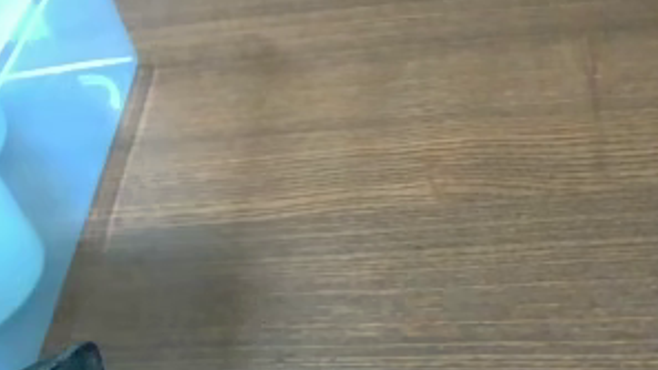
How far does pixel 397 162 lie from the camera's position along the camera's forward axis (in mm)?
326

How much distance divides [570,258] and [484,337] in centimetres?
4.7

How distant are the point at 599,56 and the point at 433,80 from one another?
0.278ft

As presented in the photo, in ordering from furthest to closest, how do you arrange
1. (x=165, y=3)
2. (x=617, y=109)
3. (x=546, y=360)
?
(x=165, y=3)
(x=617, y=109)
(x=546, y=360)

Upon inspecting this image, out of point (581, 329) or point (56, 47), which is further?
point (56, 47)

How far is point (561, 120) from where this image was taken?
318 millimetres

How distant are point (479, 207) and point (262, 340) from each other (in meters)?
0.099

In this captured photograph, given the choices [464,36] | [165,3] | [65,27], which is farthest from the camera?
[165,3]

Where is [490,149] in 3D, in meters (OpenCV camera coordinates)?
(0.073, -0.016, 0.317)

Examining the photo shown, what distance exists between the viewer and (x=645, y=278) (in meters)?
0.256

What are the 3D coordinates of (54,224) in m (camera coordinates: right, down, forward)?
(-0.110, 0.015, 0.325)

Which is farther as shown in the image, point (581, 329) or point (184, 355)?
point (184, 355)

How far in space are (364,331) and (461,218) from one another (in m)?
0.061

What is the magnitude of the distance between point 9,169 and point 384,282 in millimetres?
145

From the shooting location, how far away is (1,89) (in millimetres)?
285

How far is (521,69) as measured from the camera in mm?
347

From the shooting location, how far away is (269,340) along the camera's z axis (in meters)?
0.282

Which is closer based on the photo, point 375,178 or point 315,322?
point 315,322

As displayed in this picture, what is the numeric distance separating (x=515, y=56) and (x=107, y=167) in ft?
0.675

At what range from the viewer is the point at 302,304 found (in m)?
0.288

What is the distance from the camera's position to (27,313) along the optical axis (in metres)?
0.302

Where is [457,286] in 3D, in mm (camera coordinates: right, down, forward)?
(50, 39, 275)

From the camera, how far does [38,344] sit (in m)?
0.306
